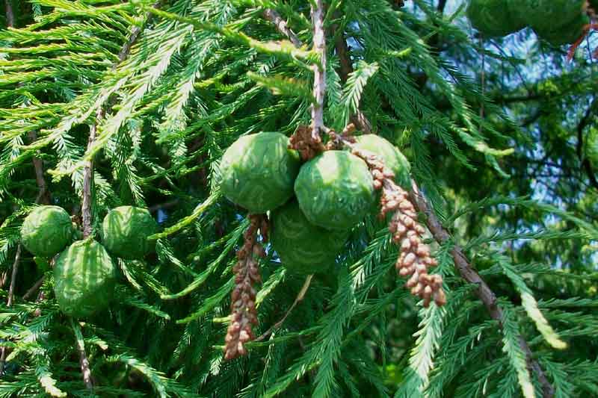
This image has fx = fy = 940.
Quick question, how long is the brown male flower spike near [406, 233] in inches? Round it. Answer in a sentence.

I'd say 2 inches.

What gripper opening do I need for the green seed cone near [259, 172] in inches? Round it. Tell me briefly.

Probably around 1 inch.

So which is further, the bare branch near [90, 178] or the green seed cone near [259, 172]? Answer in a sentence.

The bare branch is deeper.

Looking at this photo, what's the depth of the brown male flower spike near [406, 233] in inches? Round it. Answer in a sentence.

The depth is 11 inches.

